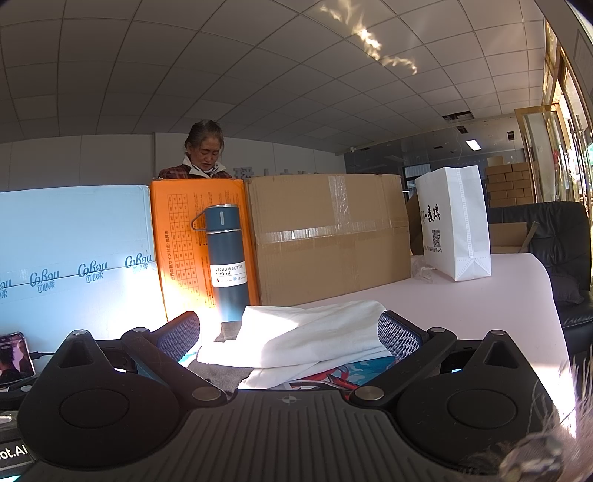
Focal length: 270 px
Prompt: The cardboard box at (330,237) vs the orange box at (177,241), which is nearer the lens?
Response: The orange box

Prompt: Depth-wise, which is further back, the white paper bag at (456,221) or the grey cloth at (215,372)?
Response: The white paper bag

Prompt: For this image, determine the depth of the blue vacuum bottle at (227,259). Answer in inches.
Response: 18.3 in

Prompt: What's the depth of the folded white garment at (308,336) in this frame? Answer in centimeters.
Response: 30.8 cm

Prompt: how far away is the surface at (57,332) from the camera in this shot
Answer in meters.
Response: 0.289 m

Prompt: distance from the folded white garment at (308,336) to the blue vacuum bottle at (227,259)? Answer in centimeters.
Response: 21.6 cm

